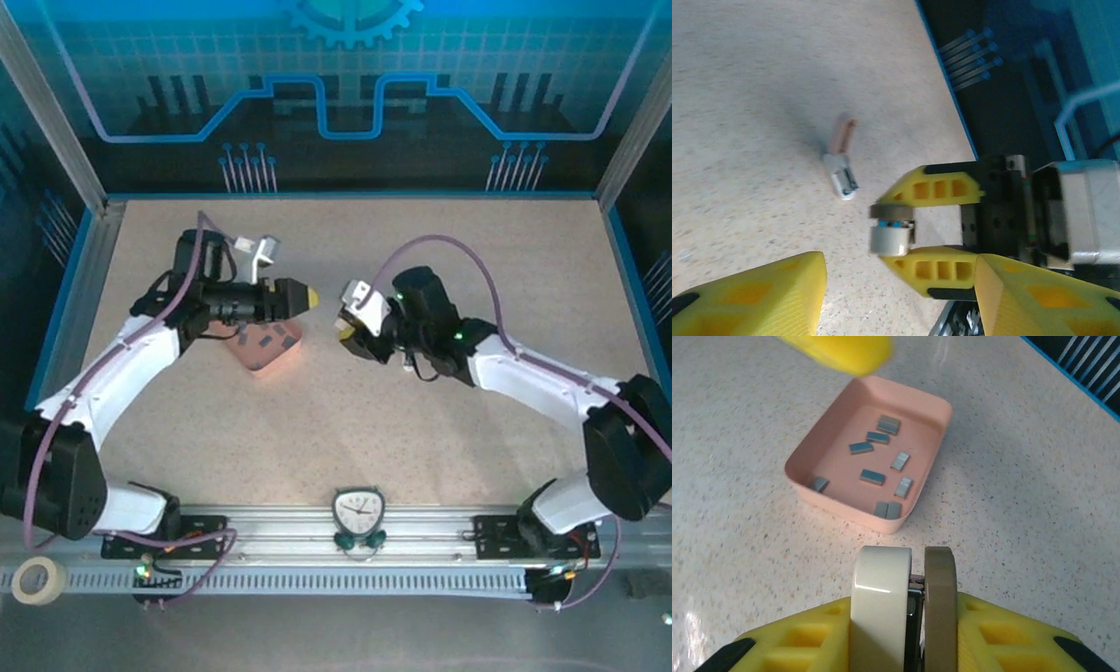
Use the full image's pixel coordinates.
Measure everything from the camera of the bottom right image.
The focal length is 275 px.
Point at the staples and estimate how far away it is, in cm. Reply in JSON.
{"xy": [873, 477], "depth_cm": 30.7}
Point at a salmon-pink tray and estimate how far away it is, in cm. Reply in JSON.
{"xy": [846, 515], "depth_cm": 27.0}
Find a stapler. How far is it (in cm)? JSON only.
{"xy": [882, 595], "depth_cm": 7.3}
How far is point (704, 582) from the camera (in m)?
0.241
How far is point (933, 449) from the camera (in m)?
0.342
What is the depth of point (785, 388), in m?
0.377
